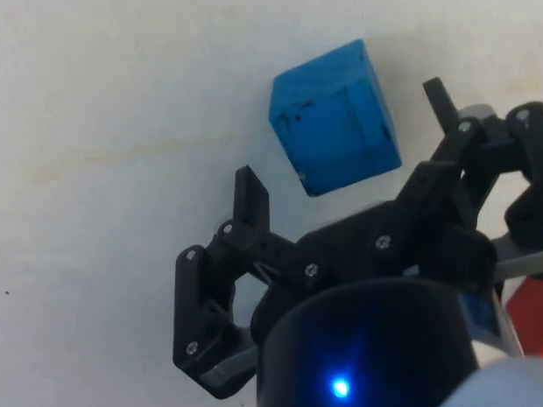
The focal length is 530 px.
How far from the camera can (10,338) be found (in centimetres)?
42.2

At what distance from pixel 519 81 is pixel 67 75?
0.788ft

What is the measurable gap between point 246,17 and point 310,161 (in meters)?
0.081

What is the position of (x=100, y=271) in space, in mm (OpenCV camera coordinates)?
(-120, 48, 375)

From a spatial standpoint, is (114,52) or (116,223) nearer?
(114,52)

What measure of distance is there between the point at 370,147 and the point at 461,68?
0.074m

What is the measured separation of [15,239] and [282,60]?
22.0 cm

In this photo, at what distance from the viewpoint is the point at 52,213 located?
34.9cm

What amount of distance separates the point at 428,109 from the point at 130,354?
293 millimetres

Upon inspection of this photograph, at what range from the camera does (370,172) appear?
254 mm

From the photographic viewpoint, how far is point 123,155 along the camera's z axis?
32.0 cm

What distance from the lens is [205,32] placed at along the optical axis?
0.276m

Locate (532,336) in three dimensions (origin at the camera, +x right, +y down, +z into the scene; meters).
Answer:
(0.161, 0.082, 0.328)

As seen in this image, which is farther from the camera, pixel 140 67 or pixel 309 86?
pixel 140 67

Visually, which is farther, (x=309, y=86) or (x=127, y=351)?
(x=127, y=351)

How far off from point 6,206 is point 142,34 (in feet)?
0.504

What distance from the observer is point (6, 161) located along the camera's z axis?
32.9 centimetres

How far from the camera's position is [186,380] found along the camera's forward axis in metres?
0.436

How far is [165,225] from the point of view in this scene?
348mm

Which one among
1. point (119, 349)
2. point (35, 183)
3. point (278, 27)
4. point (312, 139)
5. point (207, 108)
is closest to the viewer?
point (312, 139)

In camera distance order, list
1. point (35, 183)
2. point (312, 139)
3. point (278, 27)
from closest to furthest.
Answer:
point (312, 139)
point (278, 27)
point (35, 183)

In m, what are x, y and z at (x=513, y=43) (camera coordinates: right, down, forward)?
(0.120, -0.080, 0.267)

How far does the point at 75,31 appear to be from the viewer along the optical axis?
11.04 inches
